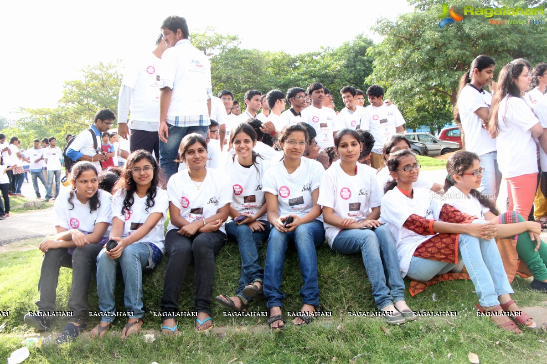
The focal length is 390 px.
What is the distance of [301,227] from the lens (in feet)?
11.4

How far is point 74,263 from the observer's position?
3.38 meters

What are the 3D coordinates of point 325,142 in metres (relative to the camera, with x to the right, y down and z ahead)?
(0.87, -0.66, 6.45)

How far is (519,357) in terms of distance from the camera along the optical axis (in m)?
2.59

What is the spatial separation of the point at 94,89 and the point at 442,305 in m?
29.3

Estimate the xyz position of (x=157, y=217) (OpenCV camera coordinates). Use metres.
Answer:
(-1.07, 0.33, 3.59)

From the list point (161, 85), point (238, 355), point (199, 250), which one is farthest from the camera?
point (161, 85)

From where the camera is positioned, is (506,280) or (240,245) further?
(240,245)

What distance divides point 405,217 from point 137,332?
2423 millimetres

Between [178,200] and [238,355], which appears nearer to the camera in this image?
[238,355]

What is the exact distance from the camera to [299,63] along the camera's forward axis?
30.9m

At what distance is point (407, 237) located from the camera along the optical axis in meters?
3.41

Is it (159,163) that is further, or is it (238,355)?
(159,163)

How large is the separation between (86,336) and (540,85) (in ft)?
19.2

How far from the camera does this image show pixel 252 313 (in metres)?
3.43

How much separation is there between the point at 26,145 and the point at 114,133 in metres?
30.2

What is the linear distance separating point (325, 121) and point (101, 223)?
13.1ft

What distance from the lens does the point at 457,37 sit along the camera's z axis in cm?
1611

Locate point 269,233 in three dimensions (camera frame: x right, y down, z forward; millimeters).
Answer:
(-38, 507, 3828)

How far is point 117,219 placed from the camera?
140 inches

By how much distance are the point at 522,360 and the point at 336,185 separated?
1.91m

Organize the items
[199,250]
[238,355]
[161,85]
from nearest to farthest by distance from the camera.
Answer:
[238,355] < [199,250] < [161,85]

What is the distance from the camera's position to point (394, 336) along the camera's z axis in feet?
9.36
